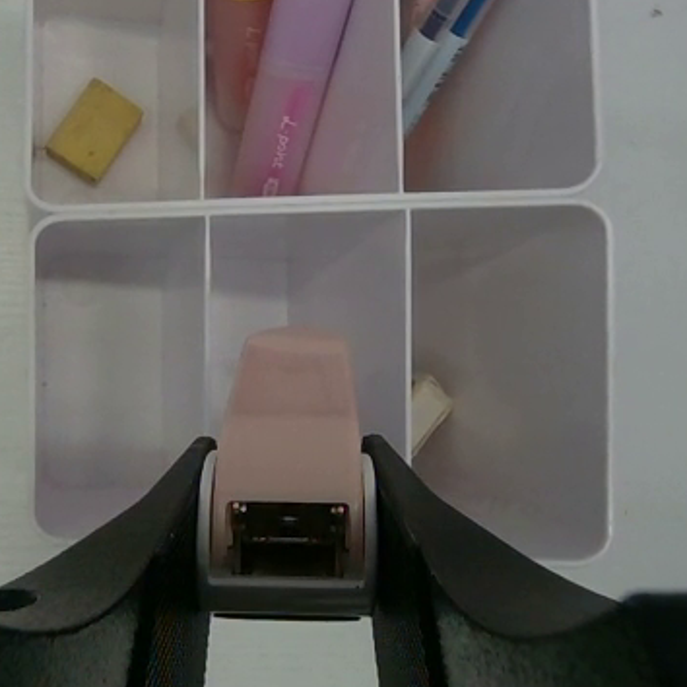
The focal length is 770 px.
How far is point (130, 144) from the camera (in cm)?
29.2
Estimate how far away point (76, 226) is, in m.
0.220
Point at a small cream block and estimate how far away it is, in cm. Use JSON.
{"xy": [429, 410], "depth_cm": 27.0}
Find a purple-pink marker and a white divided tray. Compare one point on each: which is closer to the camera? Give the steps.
Purple-pink marker: at (297, 61), depth ≈ 24.4 cm
White divided tray: at (598, 371), depth ≈ 20.0 cm
Depths: 20.0 < 24.4
Closer: white divided tray
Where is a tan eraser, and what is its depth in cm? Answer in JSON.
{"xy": [92, 129], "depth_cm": 27.8}
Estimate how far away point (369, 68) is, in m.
0.224
